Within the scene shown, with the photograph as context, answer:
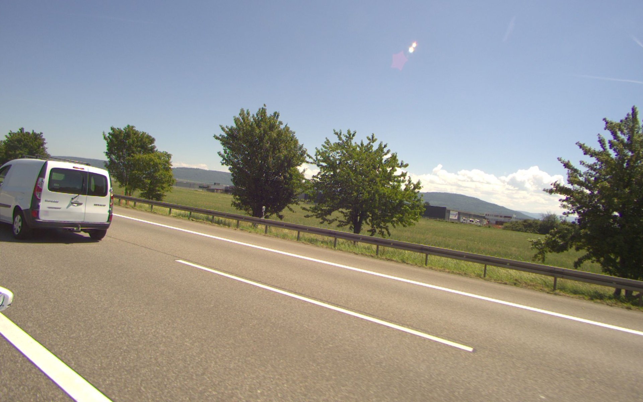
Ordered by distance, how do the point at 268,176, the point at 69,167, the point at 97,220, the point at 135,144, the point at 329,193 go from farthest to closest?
the point at 135,144, the point at 268,176, the point at 329,193, the point at 97,220, the point at 69,167

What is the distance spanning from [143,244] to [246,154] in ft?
44.8

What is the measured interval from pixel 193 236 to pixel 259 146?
11.1m

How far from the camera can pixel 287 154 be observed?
21621 millimetres

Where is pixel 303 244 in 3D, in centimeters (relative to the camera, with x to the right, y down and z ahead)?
(-84, 144, 1428)

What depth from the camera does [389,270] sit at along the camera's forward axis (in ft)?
33.4

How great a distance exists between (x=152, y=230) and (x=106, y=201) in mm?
5077

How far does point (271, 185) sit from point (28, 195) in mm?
15551

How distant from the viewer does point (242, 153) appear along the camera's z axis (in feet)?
71.7

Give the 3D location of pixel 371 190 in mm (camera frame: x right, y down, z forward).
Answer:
(2738, -1050, 18626)

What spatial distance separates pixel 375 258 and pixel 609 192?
8.61m

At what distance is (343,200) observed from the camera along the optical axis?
1979 centimetres

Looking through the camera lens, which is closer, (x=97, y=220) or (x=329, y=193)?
(x=97, y=220)

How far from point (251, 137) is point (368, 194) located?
9036mm

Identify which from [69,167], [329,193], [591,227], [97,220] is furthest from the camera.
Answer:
[329,193]

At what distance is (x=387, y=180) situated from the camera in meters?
19.1

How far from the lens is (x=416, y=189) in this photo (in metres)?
18.2

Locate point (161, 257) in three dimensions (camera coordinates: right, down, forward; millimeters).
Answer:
(-3665, 1042, 7485)

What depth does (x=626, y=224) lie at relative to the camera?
1192 cm

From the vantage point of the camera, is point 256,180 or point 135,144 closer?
point 256,180

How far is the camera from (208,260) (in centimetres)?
792

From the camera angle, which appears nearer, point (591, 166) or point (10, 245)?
point (10, 245)

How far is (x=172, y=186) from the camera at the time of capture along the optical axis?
3384cm
